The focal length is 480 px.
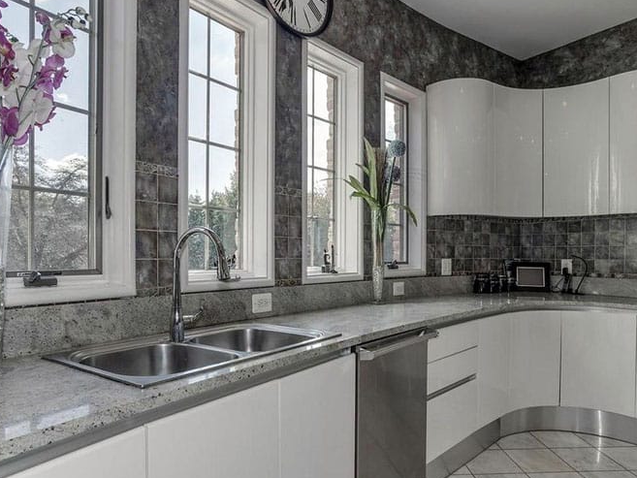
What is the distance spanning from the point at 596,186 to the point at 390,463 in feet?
7.73

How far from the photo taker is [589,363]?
9.16ft

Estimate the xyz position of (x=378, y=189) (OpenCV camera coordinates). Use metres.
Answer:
(0.34, -0.28, 2.69)

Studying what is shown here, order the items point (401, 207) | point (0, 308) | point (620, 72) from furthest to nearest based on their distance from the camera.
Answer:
1. point (620, 72)
2. point (401, 207)
3. point (0, 308)

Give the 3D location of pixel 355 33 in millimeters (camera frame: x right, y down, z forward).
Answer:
(214, -1178, 2779)

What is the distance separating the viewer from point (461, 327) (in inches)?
94.4

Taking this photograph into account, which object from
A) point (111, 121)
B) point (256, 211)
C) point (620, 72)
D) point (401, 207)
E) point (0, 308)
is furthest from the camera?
point (620, 72)

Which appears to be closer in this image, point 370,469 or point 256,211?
point 370,469

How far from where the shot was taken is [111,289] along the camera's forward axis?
1700 mm

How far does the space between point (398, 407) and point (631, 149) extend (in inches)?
91.6

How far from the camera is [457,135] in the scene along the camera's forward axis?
3.18 metres

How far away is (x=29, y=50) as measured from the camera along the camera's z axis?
120 cm

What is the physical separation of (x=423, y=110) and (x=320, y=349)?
224cm

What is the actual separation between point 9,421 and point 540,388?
2819 mm

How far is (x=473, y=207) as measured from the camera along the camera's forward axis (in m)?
3.18

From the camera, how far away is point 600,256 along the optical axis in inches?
134

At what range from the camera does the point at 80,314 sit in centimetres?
159

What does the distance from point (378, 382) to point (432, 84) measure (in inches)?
86.8

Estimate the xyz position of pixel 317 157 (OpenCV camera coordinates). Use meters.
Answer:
(0.00, -0.47, 2.78)

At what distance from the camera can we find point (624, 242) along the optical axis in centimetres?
328

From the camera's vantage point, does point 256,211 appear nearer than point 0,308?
No

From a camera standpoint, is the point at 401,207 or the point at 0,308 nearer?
the point at 0,308

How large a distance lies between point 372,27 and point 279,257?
1560 millimetres
